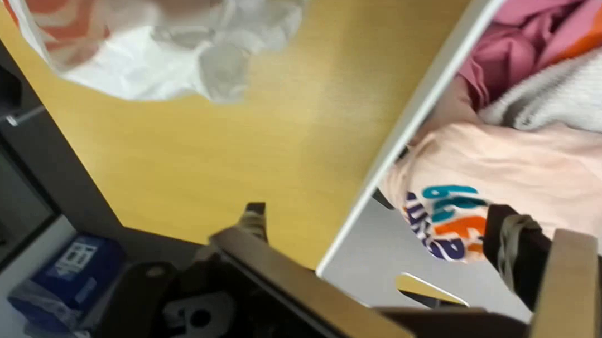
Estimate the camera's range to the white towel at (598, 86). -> 29.7 cm
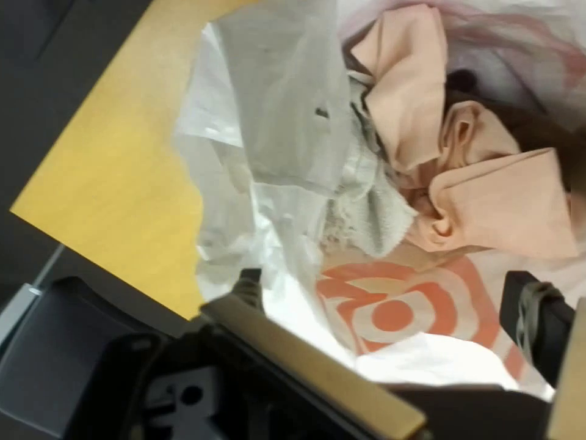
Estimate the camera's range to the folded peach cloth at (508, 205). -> 35.7 cm
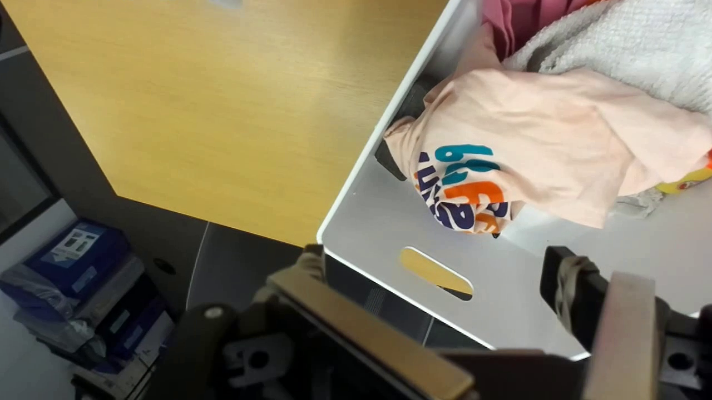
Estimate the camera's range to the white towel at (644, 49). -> 27.6 cm
